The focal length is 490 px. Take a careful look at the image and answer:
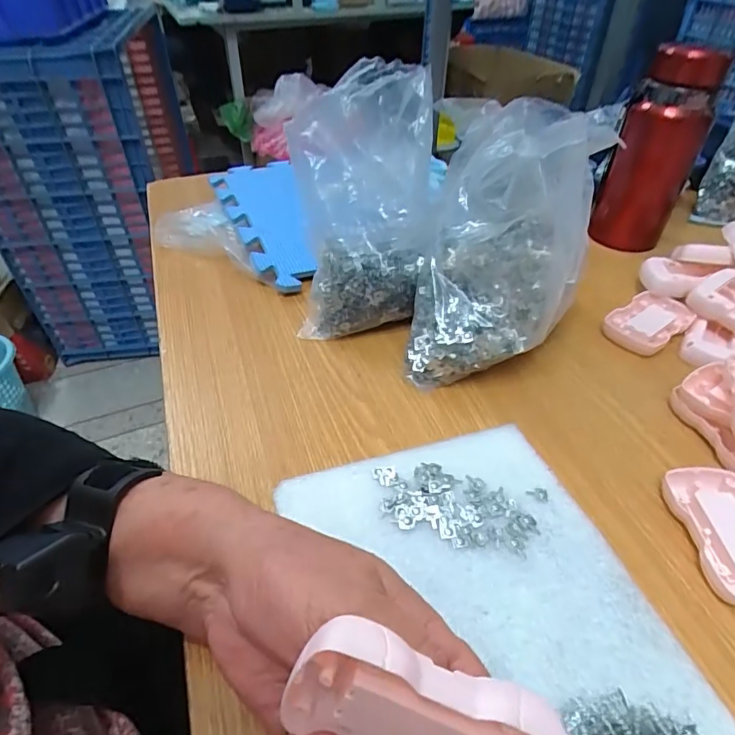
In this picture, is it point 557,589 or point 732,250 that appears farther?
point 732,250

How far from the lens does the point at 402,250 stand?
43.5 centimetres

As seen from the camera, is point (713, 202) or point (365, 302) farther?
point (713, 202)

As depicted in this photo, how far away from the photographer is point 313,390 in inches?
15.99

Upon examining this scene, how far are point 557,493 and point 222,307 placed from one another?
0.368 metres

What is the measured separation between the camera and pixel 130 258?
1444 millimetres

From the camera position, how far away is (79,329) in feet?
5.197

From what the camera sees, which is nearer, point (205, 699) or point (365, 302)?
point (205, 699)

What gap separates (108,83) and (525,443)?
1346 millimetres

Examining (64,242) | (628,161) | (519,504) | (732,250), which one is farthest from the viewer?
(64,242)

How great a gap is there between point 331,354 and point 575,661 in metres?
0.288

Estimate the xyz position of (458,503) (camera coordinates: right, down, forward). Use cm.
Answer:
(5.9, 8.8, 31.9)

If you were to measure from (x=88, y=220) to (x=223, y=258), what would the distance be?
106.1cm

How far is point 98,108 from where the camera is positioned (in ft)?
3.796

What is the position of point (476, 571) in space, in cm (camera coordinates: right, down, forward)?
(6.4, 12.0, 28.8)

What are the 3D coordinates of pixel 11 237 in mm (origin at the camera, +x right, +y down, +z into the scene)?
(-990, -362, 1361)

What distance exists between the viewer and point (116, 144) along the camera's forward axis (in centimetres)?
124.9

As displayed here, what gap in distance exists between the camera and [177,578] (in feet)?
0.732

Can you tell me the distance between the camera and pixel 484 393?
41.3 cm

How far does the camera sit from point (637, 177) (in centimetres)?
55.5

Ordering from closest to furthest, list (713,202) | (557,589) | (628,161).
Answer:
(557,589)
(628,161)
(713,202)

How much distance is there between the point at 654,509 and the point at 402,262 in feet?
0.913

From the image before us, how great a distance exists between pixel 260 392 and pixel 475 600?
8.86 inches
